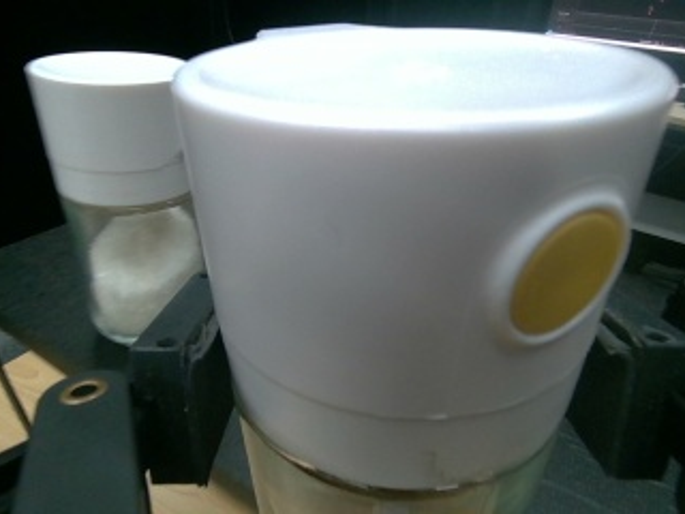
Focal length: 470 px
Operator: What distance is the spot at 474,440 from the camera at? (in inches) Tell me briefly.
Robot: The distance between the lens and the spot at 474,440 is 2.5 inches.
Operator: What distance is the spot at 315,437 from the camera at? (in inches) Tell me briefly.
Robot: The distance between the lens and the spot at 315,437 is 2.6 inches.
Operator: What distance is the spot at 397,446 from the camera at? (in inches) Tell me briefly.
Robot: The distance between the lens and the spot at 397,446 is 2.5 inches.
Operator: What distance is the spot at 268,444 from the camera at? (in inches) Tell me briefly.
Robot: The distance between the lens and the spot at 268,444 is 2.9 inches.
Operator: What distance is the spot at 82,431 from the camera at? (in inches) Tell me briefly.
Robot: The distance between the lens and the spot at 82,431 is 2.2 inches.
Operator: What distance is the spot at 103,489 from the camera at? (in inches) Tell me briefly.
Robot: The distance between the lens and the spot at 103,489 is 2.0 inches.
